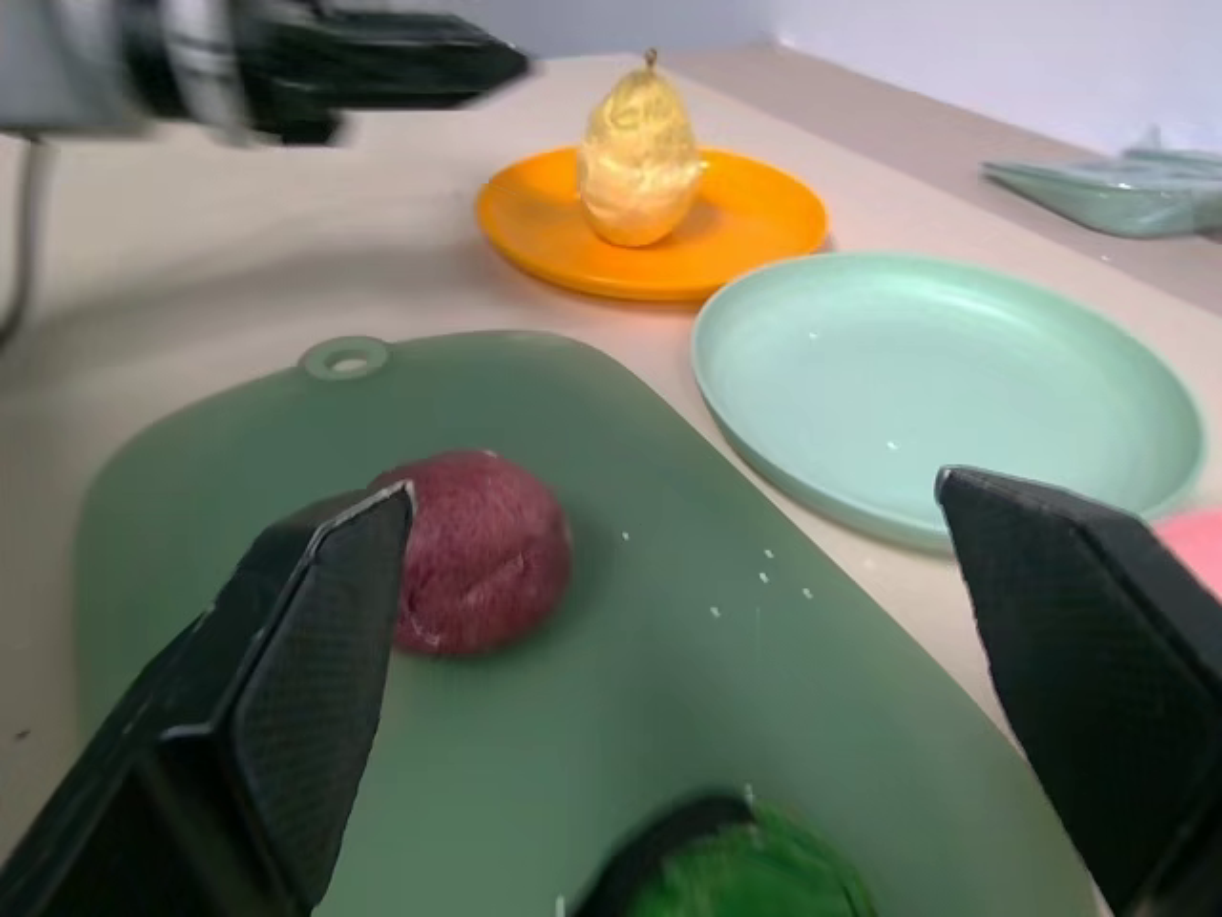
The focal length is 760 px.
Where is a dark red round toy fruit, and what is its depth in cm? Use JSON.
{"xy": [489, 549], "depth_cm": 18.6}
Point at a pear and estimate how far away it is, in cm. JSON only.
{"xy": [638, 153], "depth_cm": 37.7}
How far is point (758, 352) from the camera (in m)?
0.33
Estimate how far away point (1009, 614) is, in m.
0.08
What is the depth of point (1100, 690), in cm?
6.8
